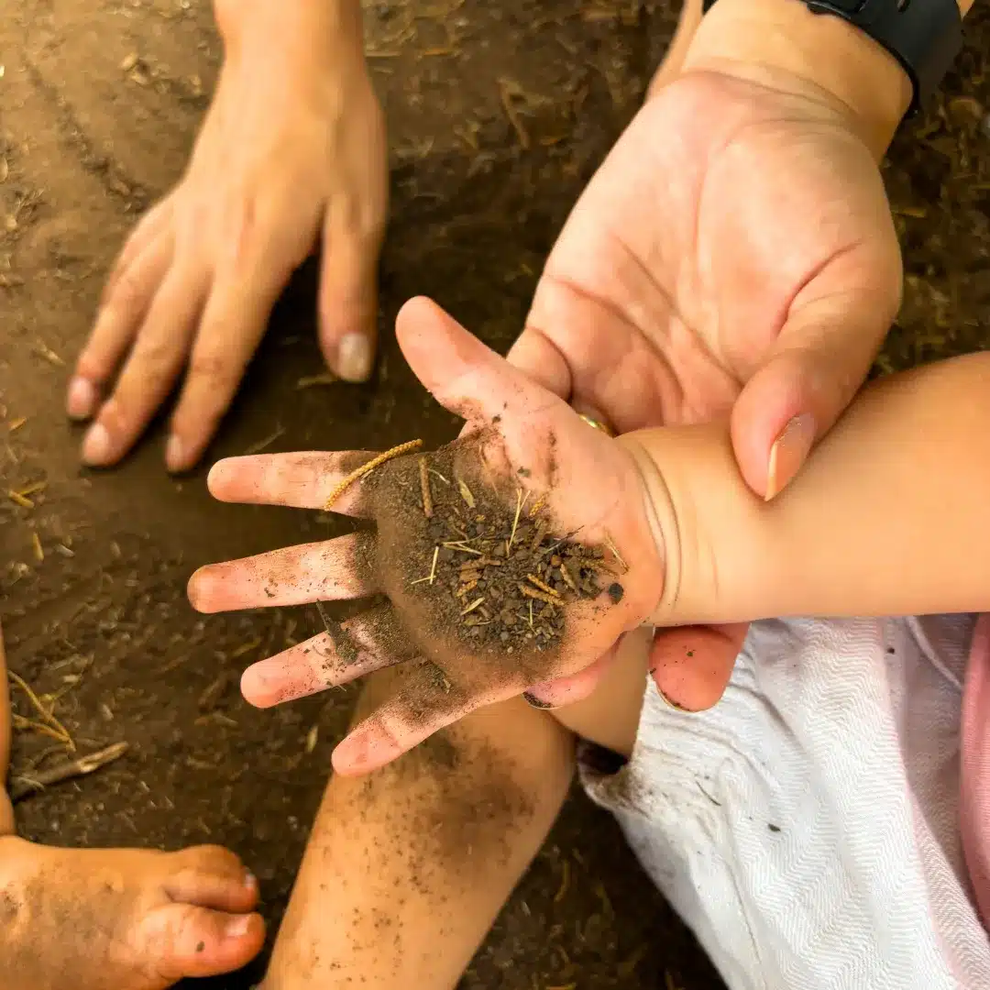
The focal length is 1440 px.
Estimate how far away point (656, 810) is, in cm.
40.4
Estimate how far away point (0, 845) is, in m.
0.434
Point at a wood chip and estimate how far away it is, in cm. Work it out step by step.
Location: (425, 488)
Edges: (422, 457), (429, 518)
Size in the image = √((429 - 422)² + (518 - 457)²) = 61 px
Real size ≈ 1.4 cm
Depth = focal length · real size / size in the image = 1440 · 1.4 / 61 = 33.0 cm
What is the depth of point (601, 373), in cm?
39.2
